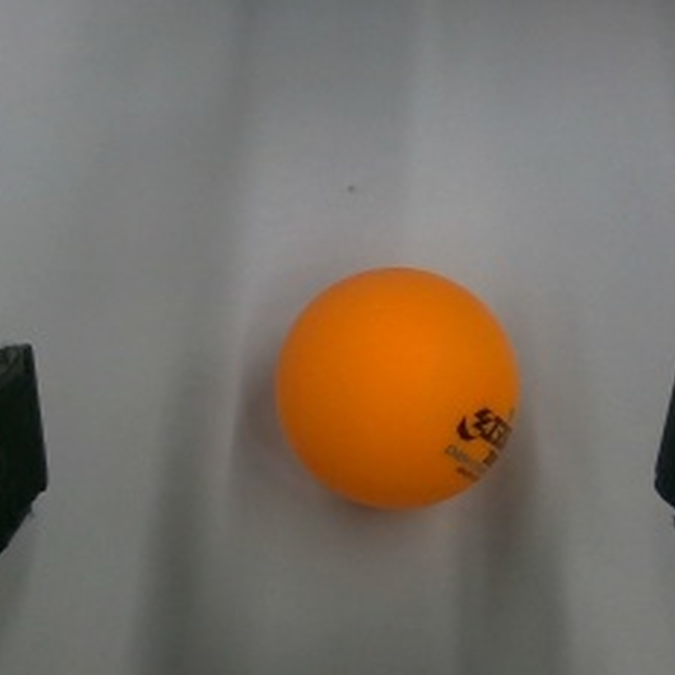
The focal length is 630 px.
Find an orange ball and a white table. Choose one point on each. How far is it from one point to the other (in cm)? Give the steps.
Orange ball: pixel (397, 385), depth: about 9.3 cm
White table: pixel (114, 152), depth: about 14.9 cm
Gap in the image plane: about 7.6 cm
Depth gap = 14.9 - 9.3 = 5.6 cm
Distance = sqrt(gap in the image plane^2 + depth gap^2) = sqrt(7.6^2 + 5.6^2) = 9.4 cm
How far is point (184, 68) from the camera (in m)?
0.155
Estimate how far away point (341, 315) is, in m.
0.098
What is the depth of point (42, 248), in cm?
14.2
